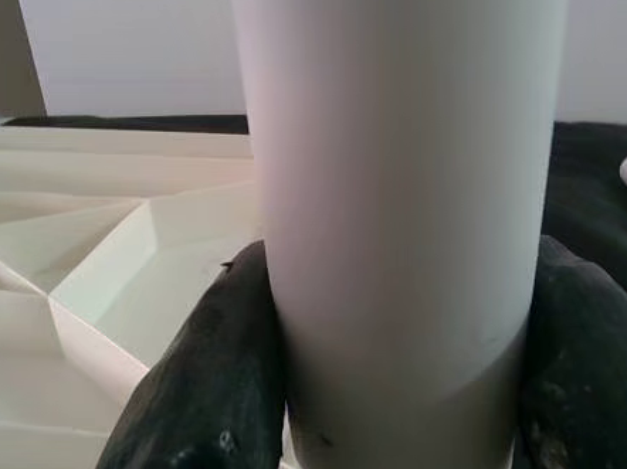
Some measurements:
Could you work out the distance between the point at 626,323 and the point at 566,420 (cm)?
1.3
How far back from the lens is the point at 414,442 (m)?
0.071
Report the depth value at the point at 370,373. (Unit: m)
0.067
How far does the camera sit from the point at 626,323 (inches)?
2.4
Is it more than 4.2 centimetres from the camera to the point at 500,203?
Yes.
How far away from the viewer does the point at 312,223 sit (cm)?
6.2
